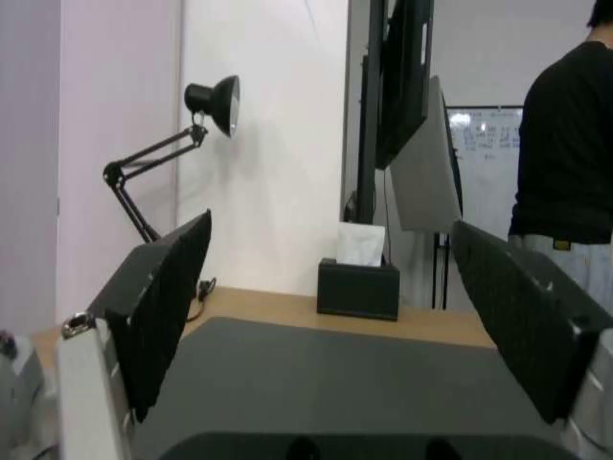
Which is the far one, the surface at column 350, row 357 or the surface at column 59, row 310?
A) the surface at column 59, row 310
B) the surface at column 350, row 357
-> A
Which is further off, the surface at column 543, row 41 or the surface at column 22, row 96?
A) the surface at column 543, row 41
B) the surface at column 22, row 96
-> A
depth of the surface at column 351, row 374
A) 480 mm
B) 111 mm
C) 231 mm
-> A
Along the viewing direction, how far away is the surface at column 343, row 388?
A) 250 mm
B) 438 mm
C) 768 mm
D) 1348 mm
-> B
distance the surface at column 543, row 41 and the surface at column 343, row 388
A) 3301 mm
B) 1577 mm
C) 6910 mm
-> A
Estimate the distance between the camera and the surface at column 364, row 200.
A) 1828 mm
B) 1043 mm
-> B
